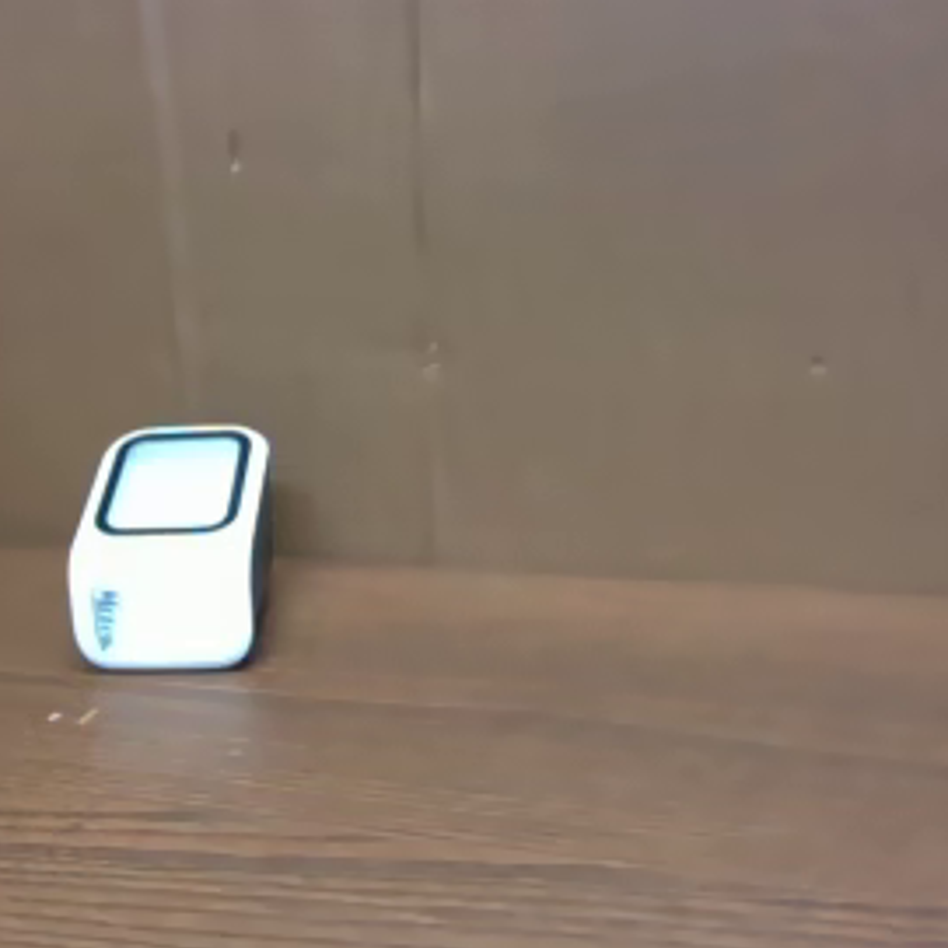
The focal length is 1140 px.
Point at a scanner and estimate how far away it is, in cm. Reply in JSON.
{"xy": [173, 547], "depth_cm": 54.3}
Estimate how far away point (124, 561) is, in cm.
54.2
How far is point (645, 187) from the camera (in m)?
0.538
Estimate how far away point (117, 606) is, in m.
0.546
